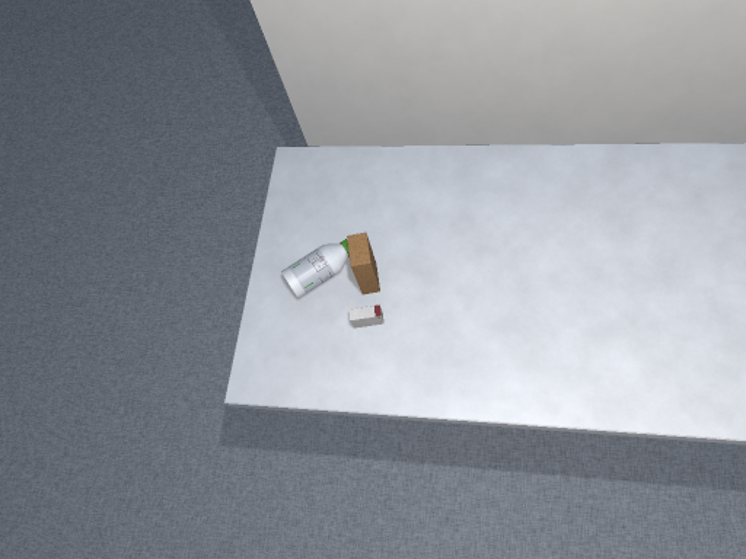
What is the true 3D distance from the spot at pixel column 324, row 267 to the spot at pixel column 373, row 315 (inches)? 5
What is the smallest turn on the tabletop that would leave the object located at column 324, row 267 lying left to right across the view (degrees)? 33
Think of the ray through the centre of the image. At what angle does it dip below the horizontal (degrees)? 64
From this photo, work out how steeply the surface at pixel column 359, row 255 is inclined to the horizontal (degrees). 1
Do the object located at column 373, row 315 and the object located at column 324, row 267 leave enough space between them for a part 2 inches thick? Yes.
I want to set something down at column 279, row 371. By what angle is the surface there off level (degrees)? 0
